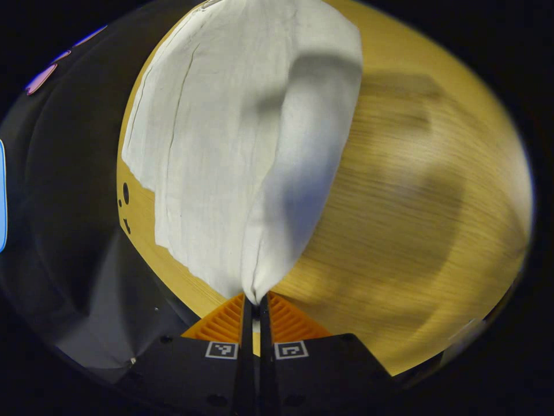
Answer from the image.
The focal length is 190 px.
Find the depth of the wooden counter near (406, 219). 82 millimetres
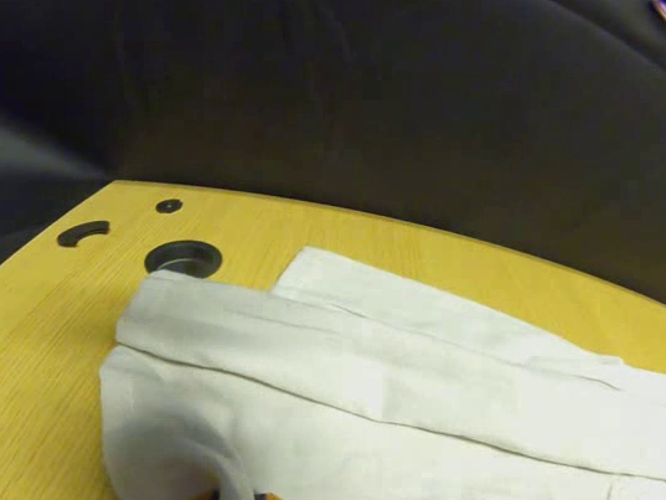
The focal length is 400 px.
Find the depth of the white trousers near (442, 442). 163 millimetres
